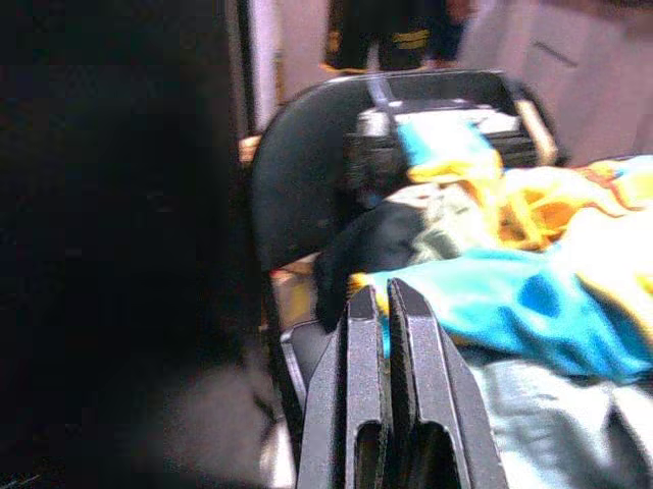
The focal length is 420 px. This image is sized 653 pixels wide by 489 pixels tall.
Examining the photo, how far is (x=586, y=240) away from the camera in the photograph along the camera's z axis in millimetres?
250

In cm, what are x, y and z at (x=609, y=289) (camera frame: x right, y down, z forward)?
(13.6, 2.3, 19.9)

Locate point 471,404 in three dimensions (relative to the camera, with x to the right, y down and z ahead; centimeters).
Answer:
(2.5, 2.9, 7.3)

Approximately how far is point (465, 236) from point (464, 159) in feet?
0.442

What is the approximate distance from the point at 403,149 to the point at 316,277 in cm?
15.5

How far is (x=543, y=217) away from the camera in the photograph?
0.312 meters

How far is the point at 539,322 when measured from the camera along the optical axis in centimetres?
20.7

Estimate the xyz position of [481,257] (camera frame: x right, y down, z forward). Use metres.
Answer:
(0.098, 0.009, 0.267)

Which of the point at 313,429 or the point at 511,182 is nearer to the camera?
the point at 313,429

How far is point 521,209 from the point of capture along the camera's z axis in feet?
1.037

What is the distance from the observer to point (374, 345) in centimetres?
8.5

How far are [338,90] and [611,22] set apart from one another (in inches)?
41.45

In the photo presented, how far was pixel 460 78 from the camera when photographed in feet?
1.663

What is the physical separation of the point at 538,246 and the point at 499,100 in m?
0.284

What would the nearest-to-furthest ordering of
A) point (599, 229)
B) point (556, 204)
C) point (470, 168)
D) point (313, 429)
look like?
1. point (313, 429)
2. point (599, 229)
3. point (556, 204)
4. point (470, 168)

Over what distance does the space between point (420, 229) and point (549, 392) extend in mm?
153

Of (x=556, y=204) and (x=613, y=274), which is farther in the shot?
(x=556, y=204)

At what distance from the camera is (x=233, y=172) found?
0.471m

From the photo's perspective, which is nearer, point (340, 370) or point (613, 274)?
point (340, 370)

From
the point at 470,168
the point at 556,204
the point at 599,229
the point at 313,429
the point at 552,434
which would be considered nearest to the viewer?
the point at 313,429

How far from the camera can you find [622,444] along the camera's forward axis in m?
0.172

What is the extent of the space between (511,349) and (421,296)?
143mm

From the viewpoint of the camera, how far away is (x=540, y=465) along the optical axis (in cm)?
18.6
